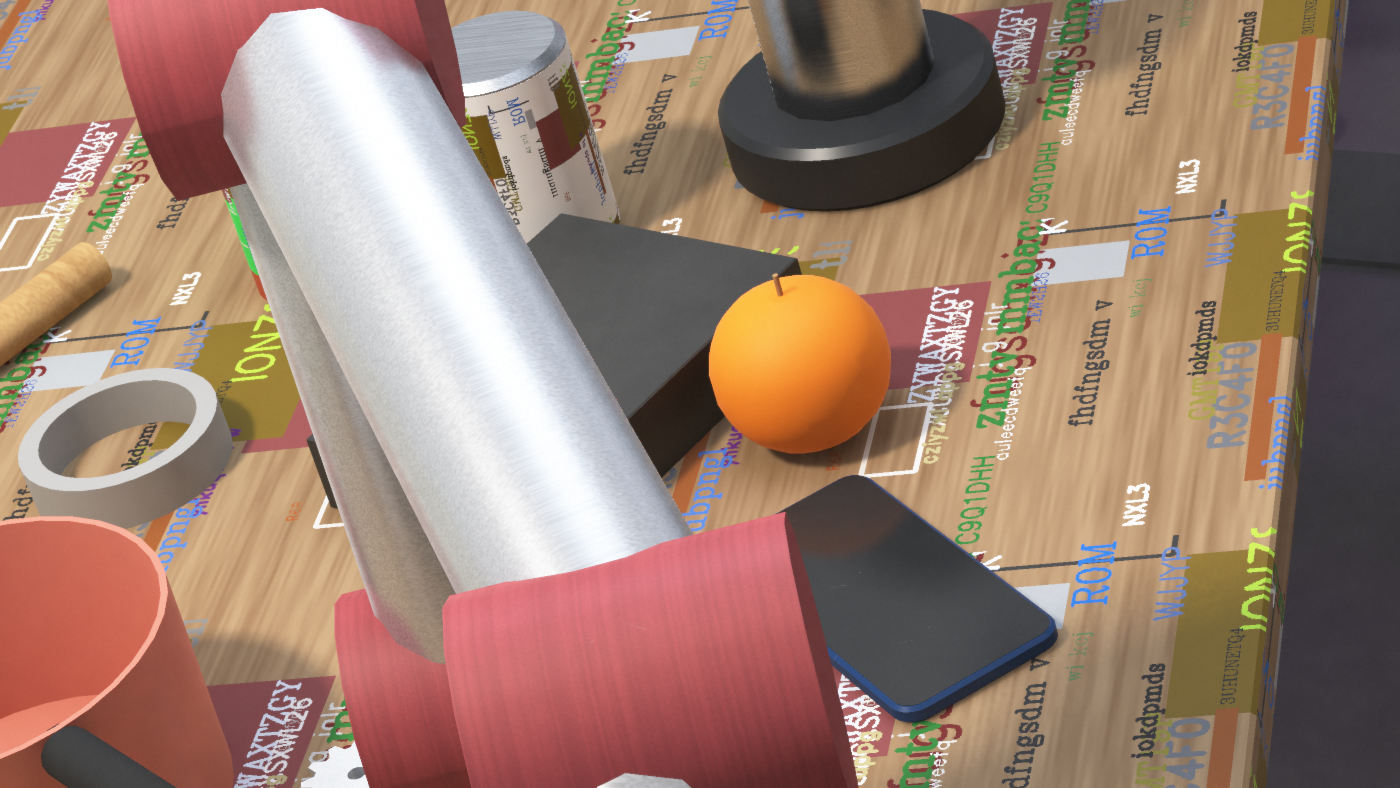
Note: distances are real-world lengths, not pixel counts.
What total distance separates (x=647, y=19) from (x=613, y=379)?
402mm

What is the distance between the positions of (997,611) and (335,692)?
284 mm

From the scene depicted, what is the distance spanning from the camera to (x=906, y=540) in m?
1.667

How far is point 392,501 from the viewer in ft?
4.427

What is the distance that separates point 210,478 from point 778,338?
0.298 metres

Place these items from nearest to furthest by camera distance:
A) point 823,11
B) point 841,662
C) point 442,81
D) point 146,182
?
point 442,81 → point 841,662 → point 823,11 → point 146,182

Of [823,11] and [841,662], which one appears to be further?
[823,11]

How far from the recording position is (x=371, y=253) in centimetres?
118.9

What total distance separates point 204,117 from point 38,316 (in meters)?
0.736

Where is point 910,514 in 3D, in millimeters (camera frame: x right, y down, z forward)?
(87, 50, 1682)

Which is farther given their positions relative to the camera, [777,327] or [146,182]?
[146,182]

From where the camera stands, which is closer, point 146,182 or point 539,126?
point 539,126

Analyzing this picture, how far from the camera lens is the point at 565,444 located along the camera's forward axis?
1.122 metres

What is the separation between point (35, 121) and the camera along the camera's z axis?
2.197 meters

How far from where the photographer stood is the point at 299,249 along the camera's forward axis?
121.7cm

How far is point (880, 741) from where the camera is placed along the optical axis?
5.172 feet

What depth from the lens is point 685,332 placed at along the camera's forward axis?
1.783m

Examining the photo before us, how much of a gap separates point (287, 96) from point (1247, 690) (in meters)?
0.498

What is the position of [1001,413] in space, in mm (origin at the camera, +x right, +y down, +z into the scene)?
(129, 8, 1741)

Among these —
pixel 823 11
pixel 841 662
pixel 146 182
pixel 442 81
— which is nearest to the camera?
pixel 442 81

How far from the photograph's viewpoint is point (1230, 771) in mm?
1511

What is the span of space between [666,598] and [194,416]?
0.858m

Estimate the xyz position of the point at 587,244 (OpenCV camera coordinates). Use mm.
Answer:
(-52, -69, 1866)
